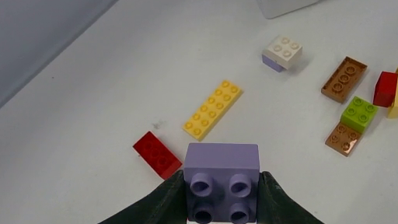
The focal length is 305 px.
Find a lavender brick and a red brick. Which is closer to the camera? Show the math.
Lavender brick: at (221, 183), depth ≈ 12.5 cm
Red brick: at (385, 88), depth ≈ 36.6 cm
Compare the depths: 12.5 < 36.6
Closer to the camera: lavender brick
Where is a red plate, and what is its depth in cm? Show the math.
Pixel: (158, 154)
Edges: (149, 164), (166, 147)
Apparent size = sqrt((166 - 149)^2 + (164 - 147)^2) = 24 px
True size ≈ 3.1 cm
Depth = focal length * true size / apparent size = 305 * 3.1 / 24 = 39.4 cm
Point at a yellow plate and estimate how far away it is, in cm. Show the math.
Pixel: (212, 109)
Edges: (190, 135), (234, 84)
Apparent size = sqrt((234 - 190)^2 + (135 - 84)^2) = 67 px
True size ≈ 9.5 cm
Depth = focal length * true size / apparent size = 305 * 9.5 / 67 = 43.2 cm
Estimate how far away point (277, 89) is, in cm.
42.7
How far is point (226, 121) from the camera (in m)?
0.42
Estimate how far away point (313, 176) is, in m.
0.37
